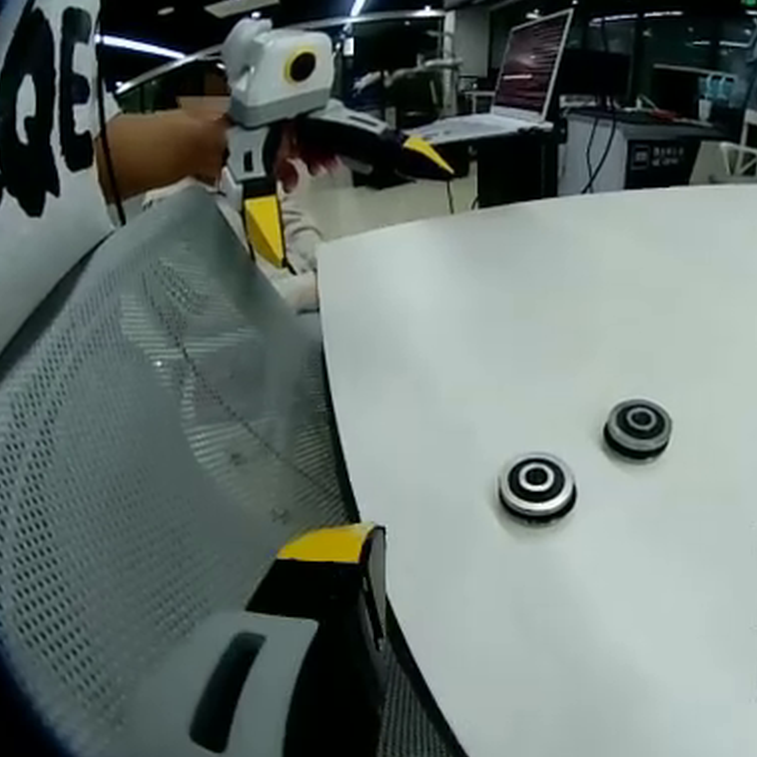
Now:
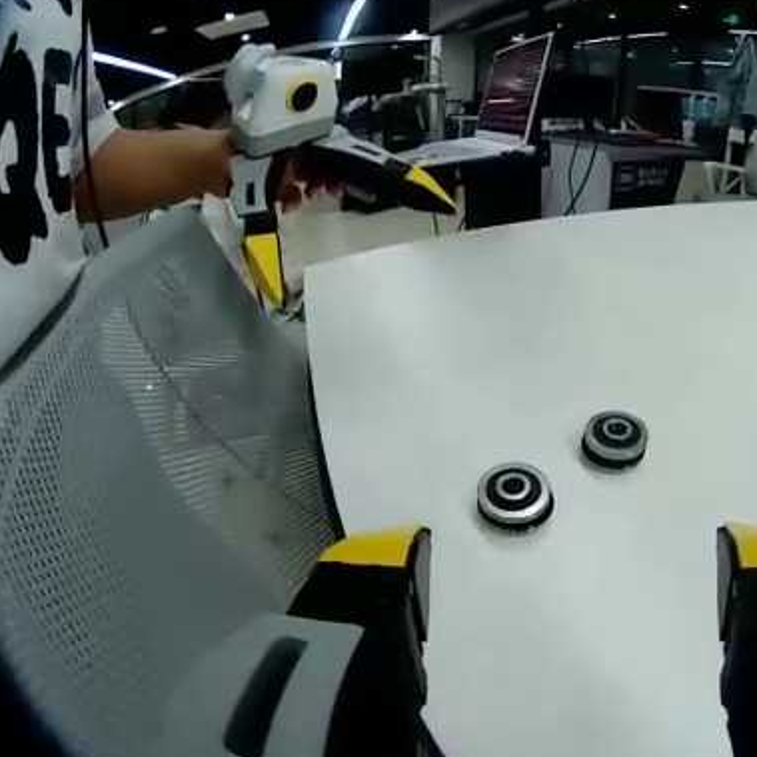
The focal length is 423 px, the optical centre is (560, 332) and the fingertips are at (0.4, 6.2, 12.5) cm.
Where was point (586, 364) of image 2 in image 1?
[606, 349]
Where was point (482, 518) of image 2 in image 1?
[503, 509]
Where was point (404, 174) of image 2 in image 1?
[401, 143]
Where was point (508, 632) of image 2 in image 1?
[529, 625]
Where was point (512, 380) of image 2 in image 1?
[531, 365]
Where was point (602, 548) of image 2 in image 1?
[625, 541]
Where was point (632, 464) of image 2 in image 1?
[655, 454]
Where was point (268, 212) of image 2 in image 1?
[267, 178]
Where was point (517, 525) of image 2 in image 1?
[539, 517]
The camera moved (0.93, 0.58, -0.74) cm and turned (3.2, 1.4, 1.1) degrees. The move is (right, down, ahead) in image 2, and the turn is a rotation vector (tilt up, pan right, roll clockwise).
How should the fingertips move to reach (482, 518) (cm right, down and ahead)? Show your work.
In image 1: (503, 509)
Lens distortion: too large to triangulate
Depth ~ 22.5 cm
Right of the camera ~ -4.5 cm
Down from the camera ~ 10.8 cm
Offset = (right, down, depth) - fingertips = (-4.5, 10.8, 22.5) - (0.4, 6.2, 12.5) = (-4.9, 4.6, 10.0) cm
Would the fingertips close on that exact spot? no
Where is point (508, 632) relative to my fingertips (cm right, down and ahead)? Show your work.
In image 1: (529, 625)
Lens distortion: too large to triangulate
Depth ~ 16.5 cm
Right of the camera ~ -2.5 cm
Down from the camera ~ 14.5 cm
Offset = (right, down, depth) - fingertips = (-2.5, 14.5, 16.5) - (0.4, 6.2, 12.5) = (-2.9, 8.3, 4.0) cm
Would the fingertips close on that exact spot? no
